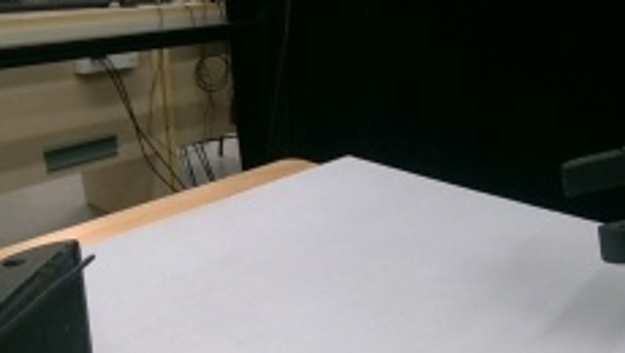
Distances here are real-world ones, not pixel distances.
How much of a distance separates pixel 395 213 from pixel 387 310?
0.606ft

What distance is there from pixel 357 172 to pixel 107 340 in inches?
15.38

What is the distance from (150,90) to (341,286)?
1383 mm

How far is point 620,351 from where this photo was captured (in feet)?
1.236

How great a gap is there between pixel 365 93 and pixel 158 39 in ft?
1.899

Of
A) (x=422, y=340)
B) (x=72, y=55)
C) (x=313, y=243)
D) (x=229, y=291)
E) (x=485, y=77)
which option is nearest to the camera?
(x=422, y=340)

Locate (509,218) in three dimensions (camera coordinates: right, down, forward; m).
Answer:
(0.192, 0.042, 0.580)

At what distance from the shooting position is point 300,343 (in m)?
0.390

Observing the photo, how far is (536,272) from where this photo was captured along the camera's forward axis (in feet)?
1.571

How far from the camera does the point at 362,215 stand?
58.9cm

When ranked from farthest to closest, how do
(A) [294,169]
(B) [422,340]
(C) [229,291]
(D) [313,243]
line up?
1. (A) [294,169]
2. (D) [313,243]
3. (C) [229,291]
4. (B) [422,340]

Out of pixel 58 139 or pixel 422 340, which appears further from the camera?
pixel 58 139

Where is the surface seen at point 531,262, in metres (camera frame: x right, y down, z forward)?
(0.184, 0.073, 0.496)

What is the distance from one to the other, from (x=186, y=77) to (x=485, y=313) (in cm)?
150.9

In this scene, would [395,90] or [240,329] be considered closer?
[240,329]

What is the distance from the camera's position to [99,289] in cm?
45.7

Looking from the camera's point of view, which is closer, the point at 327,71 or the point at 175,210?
the point at 175,210

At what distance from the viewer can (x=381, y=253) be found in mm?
513

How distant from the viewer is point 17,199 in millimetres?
2212

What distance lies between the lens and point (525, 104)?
1.244 meters

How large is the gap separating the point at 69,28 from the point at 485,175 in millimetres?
1080

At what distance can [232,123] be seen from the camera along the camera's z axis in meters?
1.948

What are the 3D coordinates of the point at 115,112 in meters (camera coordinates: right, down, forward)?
(-0.551, -0.176, 1.652)
